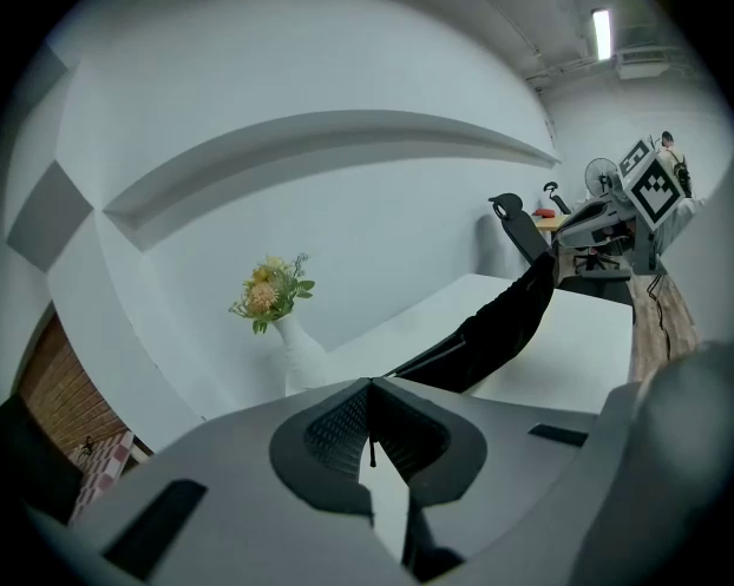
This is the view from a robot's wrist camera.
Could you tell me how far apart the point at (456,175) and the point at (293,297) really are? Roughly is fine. That's roughly 1.10 m.
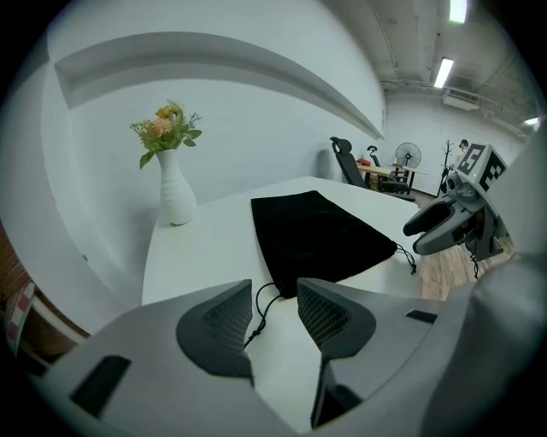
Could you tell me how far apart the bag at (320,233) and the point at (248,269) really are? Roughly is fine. That's roughly 0.16 m.
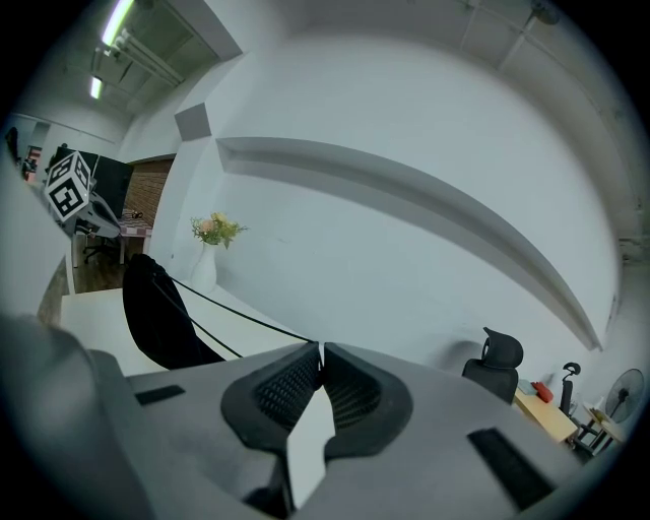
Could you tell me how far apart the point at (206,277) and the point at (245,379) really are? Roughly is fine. That's roughly 0.60 m.
